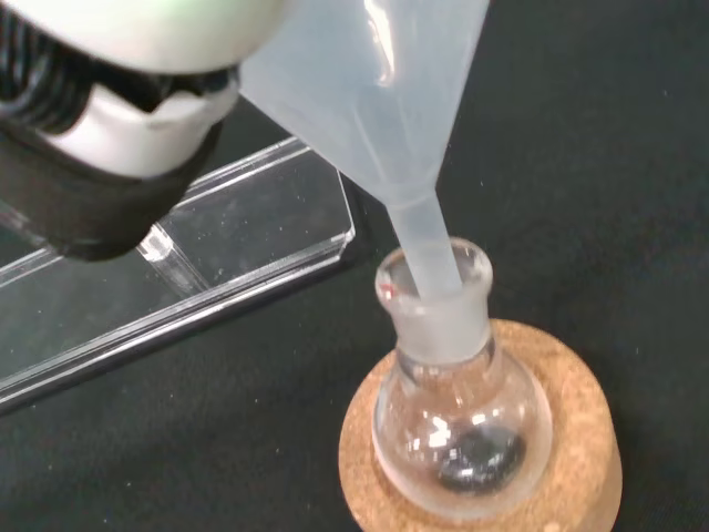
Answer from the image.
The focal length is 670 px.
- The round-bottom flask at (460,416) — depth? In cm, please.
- 17.1 centimeters.
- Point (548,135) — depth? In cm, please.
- 30.2 centimeters.
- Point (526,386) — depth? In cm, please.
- 18.3 centimeters.
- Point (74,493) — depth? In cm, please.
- 26.9 centimeters.
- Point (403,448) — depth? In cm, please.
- 17.9 centimeters.
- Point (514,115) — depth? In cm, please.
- 32.0 centimeters.
